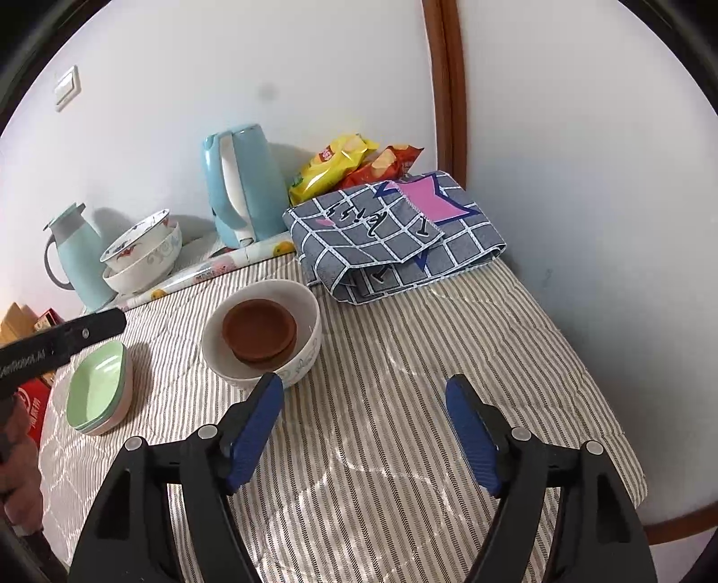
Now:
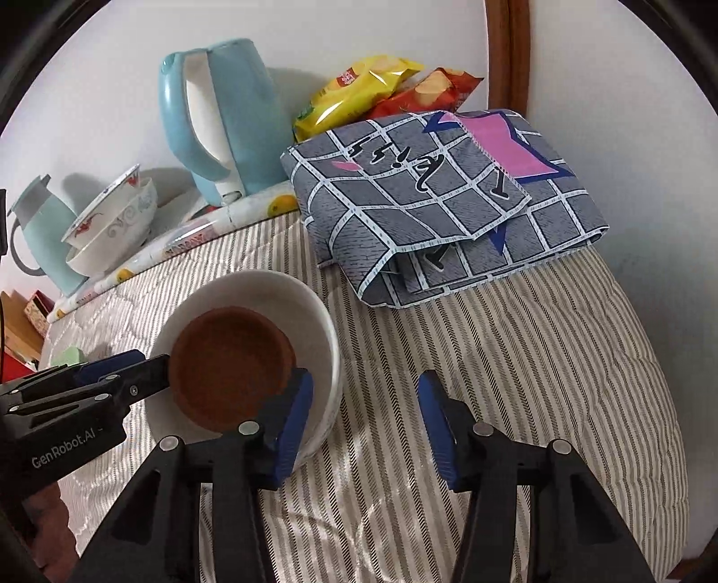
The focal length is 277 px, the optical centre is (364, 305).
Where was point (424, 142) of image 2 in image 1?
[374, 204]
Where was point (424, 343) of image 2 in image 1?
[371, 323]
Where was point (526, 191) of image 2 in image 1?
[441, 229]
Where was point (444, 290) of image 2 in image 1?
[384, 294]
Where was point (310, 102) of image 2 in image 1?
[300, 173]
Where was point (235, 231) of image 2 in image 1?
[249, 265]
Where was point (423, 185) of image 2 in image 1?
[372, 232]
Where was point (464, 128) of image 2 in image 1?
[401, 192]
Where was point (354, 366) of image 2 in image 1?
[329, 337]
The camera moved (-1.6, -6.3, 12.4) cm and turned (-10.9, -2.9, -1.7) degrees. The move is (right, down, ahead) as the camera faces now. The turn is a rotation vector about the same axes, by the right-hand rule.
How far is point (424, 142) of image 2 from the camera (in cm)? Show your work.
In image 1: (374, 204)
Lens distortion: too large to triangulate
Depth ~ 21.1 cm
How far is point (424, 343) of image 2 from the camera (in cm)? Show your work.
In image 1: (371, 323)
Lens distortion: small
Without the rotation = (371, 323) rotated by (10.9, 2.9, 1.7) degrees = (385, 270)
Parallax in y = 270 - 343 = -73 px
Pixels from centre = 270 - 305 = -35 px
Depth = (focal length * move down - pixels from centre * move ahead) / parallax = (277 * (-6.3) - (-35) * 12.4) / (-73) = (-1745.1 - (-434)) / (-73) = -1311.1 / (-73) = 18.0 cm
